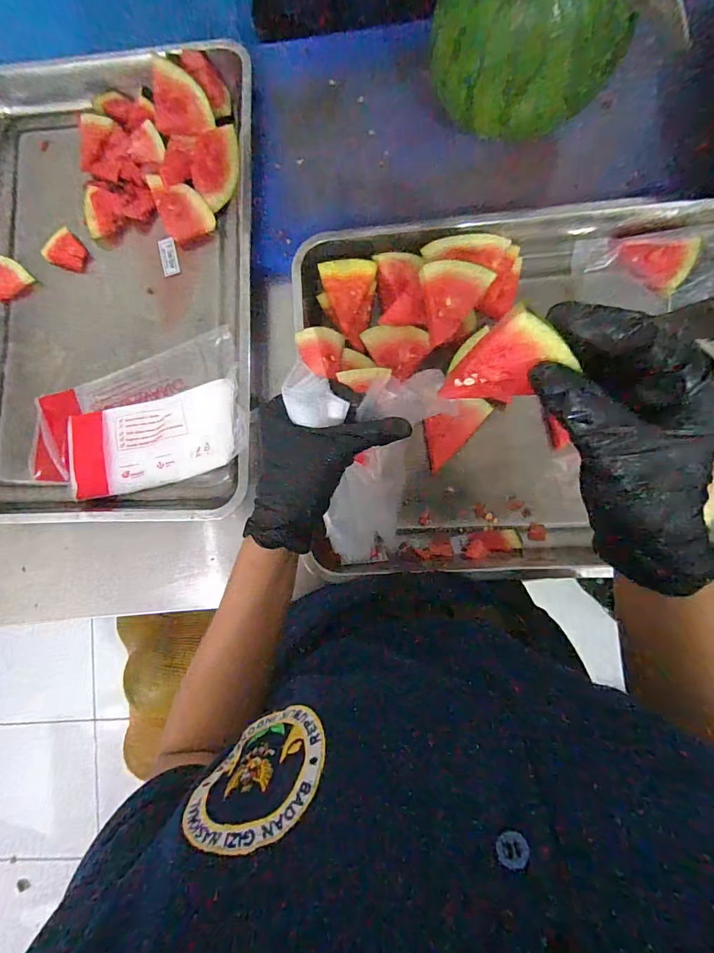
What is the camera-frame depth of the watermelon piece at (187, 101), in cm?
53.5
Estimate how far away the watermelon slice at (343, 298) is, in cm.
49.5
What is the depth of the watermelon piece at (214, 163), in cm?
54.3
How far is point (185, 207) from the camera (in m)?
0.547
